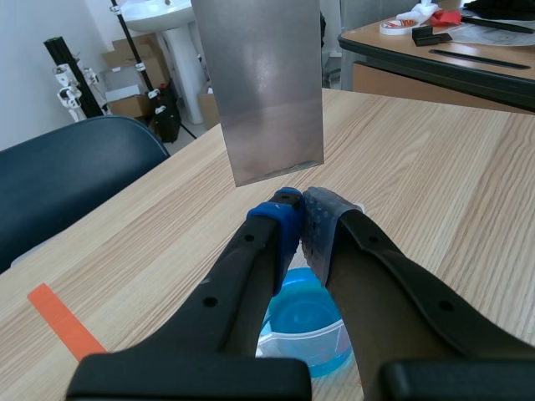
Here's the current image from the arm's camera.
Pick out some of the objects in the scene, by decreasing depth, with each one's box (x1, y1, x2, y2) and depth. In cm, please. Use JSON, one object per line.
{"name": "cardboard box", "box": [102, 44, 170, 88], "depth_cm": 220.7}
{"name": "cardboard box", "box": [198, 83, 220, 129], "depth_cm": 217.0}
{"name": "cardboard box", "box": [112, 33, 171, 84], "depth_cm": 216.5}
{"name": "cardboard box", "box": [108, 95, 153, 118], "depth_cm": 199.8}
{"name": "white pedestal sink", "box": [121, 0, 206, 124], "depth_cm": 190.4}
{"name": "black plastic part", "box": [43, 37, 104, 119], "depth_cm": 142.5}
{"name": "white tape roll", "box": [380, 20, 420, 35], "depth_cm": 74.2}
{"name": "red cloth", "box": [431, 10, 461, 27], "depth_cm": 71.7}
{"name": "black plastic part", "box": [461, 17, 535, 34], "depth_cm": 68.3}
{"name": "black plastic part", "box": [412, 26, 452, 47], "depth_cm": 65.8}
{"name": "dark blue chair", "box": [0, 116, 169, 273], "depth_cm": 46.9}
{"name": "orange tape strip", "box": [28, 283, 107, 361], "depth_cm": 28.7}
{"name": "blue plastic cup", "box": [257, 267, 352, 377], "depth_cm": 23.1}
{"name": "metal sheet", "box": [192, 0, 324, 186], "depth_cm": 10.5}
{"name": "black plastic part", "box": [67, 216, 311, 401], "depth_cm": 5.8}
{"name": "black plastic part", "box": [379, 360, 535, 401], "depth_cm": 4.4}

